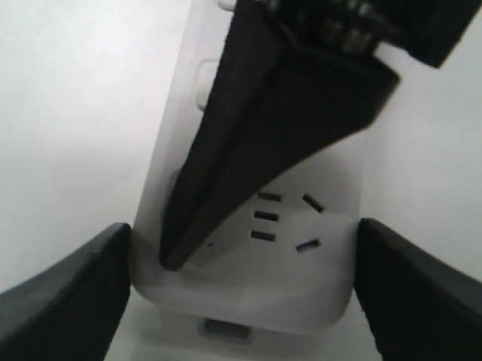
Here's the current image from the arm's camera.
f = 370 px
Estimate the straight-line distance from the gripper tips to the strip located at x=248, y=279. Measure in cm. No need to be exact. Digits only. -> 1
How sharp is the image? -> It's fairly soft and a bit blurry, with little fine detail.
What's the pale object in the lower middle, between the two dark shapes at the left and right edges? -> It looks like the end of a white power strip with dark socket slots.
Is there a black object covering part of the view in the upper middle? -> Yes, a big black one.
